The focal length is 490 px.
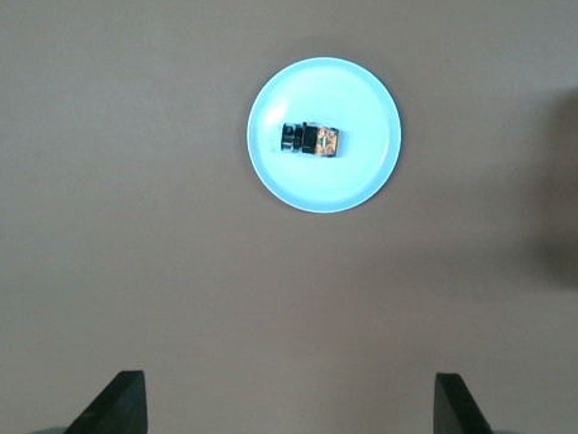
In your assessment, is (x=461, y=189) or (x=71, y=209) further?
(x=71, y=209)

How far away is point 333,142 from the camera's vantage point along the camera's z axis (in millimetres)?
580

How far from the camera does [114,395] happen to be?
5.33 inches

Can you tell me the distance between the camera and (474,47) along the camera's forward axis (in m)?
0.575

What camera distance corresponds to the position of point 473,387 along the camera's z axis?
0.645m

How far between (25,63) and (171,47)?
0.185 meters

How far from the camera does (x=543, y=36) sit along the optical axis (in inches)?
22.27

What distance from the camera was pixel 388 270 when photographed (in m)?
0.629

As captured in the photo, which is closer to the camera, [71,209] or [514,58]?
[514,58]

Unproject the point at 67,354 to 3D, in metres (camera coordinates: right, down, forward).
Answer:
(-0.301, 0.188, 0.687)

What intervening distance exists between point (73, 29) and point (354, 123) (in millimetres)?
364

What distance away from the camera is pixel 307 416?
0.672 m

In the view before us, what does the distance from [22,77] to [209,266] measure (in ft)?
1.088

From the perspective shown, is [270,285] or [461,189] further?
[270,285]

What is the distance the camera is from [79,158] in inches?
25.25

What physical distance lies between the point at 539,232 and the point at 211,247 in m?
0.421

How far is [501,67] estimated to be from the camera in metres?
0.576

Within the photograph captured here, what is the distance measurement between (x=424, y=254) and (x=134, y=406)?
1.718ft

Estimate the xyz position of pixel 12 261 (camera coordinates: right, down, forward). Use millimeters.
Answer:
(-366, 59, 672)

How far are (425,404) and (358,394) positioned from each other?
0.303 ft

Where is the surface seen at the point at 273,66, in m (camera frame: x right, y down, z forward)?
(-0.018, -0.184, 0.601)
